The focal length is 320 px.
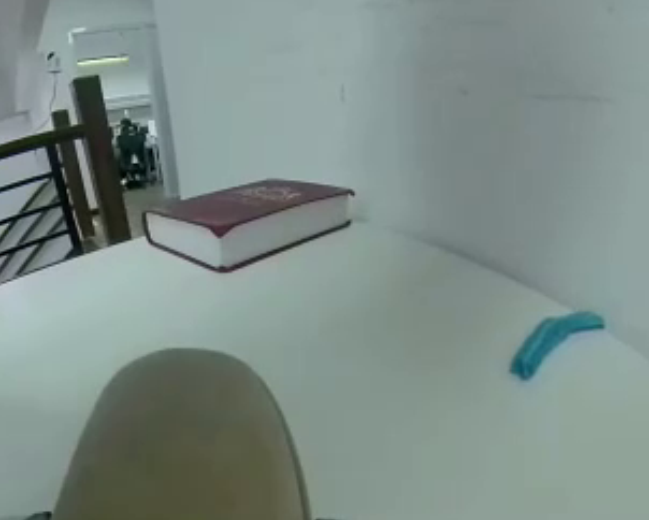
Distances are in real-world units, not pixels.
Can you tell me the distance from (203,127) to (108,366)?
0.650 meters

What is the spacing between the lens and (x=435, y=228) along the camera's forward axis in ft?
1.342

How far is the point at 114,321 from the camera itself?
0.699ft

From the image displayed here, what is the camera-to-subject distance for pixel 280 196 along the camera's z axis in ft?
1.307

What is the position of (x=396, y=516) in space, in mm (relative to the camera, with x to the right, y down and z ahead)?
(38, 97, 111)

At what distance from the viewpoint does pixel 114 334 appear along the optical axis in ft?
0.646

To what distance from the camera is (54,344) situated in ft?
0.574

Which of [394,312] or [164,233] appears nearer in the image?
[394,312]

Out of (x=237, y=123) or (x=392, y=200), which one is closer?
(x=392, y=200)

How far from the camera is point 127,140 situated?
13.746 feet

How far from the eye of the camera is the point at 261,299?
0.853 ft

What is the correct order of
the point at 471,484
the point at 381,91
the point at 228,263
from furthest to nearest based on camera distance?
1. the point at 381,91
2. the point at 228,263
3. the point at 471,484

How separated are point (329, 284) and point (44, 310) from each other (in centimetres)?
26.3

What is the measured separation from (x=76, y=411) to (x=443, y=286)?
30.6 centimetres

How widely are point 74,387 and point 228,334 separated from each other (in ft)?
0.360

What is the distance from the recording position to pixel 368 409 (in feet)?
0.540

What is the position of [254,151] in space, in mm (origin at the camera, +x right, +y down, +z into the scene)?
(-114, -198, 602)

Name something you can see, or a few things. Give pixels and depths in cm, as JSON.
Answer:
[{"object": "maroon book", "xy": [252, 222], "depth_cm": 31.4}]
